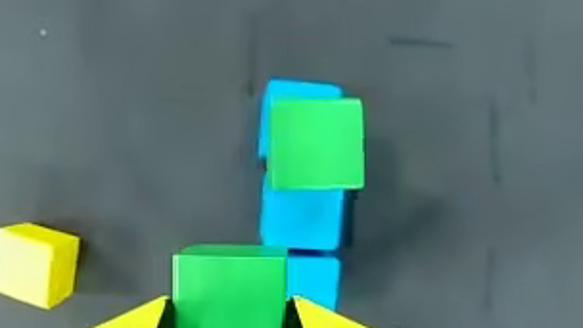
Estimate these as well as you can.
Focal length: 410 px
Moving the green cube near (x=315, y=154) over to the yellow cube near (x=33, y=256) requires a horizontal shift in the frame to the left.
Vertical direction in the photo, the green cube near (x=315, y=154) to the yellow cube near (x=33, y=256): down.
